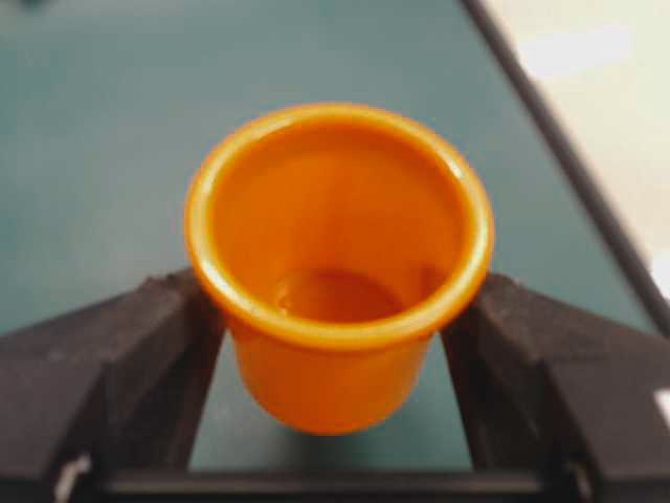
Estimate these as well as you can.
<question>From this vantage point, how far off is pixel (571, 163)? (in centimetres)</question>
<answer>Approximately 24.0 cm.</answer>
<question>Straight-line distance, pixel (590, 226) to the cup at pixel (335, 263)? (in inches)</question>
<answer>Approximately 4.5 in.</answer>
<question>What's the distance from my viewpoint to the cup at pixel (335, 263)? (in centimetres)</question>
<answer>Approximately 15.5 cm.</answer>
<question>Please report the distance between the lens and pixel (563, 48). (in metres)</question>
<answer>Approximately 0.271 m.</answer>
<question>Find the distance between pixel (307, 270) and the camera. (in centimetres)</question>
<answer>Approximately 15.6 cm.</answer>
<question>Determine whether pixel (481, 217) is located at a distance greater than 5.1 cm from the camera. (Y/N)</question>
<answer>Y.</answer>
